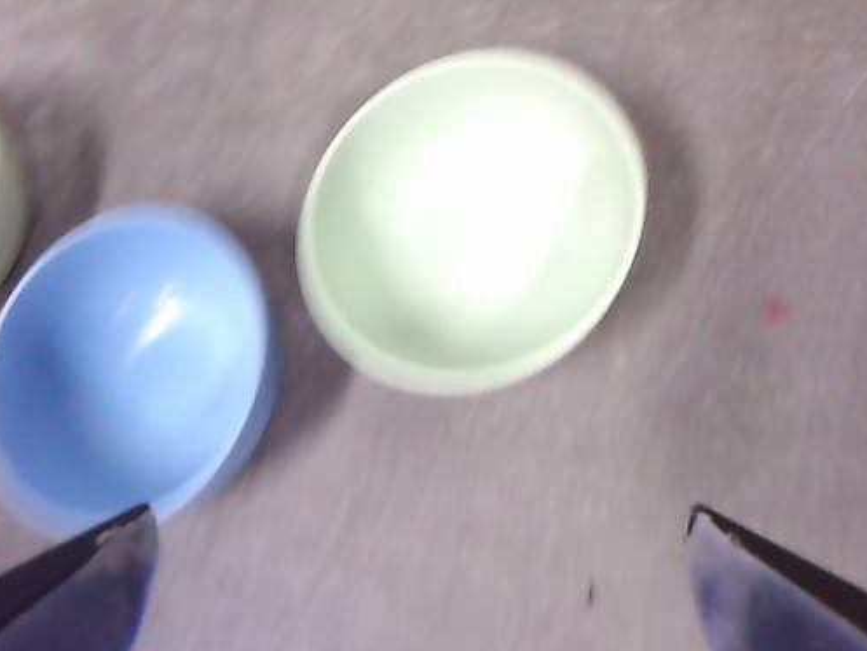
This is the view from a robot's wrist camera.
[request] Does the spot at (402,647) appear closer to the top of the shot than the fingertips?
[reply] No.
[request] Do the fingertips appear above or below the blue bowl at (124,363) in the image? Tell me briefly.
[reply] The fingertips appear below the blue bowl at (124,363) in the image.
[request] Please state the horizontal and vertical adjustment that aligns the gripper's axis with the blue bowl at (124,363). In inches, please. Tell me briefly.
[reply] Go 5.8 inches to the left and 2.5 inches down.
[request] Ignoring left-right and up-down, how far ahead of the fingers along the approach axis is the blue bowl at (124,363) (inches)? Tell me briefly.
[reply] 9.9 inches along the approach axis.
